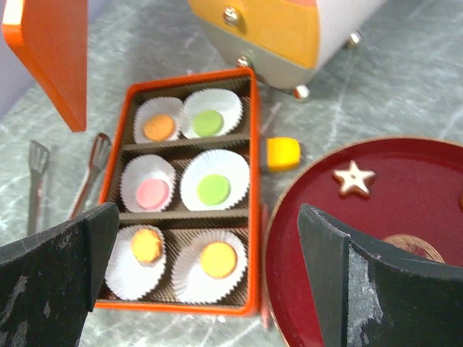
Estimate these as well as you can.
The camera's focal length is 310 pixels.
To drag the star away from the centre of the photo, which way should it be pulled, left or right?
right
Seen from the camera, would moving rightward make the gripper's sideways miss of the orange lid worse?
yes
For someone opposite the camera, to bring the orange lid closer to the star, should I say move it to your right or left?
left
